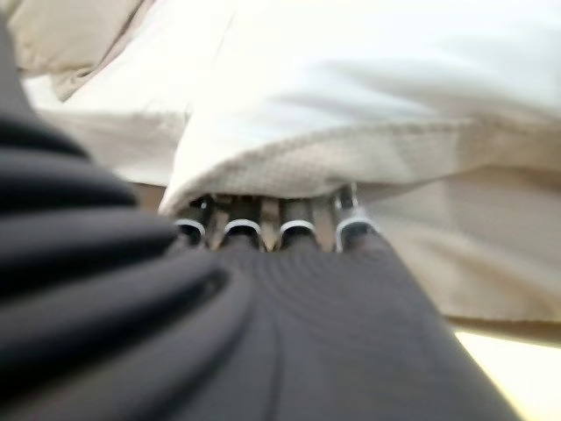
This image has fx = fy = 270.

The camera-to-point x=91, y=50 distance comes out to 16.1 inches.
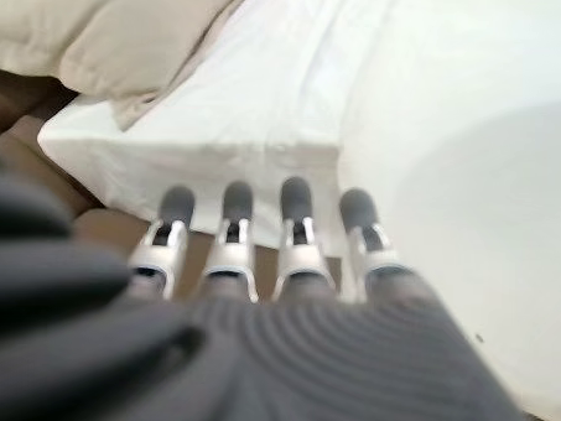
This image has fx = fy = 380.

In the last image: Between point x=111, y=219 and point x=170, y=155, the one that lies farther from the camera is point x=111, y=219.
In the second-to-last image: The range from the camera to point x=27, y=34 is 15.8 inches.
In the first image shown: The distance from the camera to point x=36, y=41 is 15.9 inches.
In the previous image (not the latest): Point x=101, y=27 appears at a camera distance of 16.2 inches.
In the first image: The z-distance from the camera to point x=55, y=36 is 15.9 inches.
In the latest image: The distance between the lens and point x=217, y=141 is 16.1 inches.
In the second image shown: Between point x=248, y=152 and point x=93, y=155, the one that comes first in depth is point x=248, y=152.
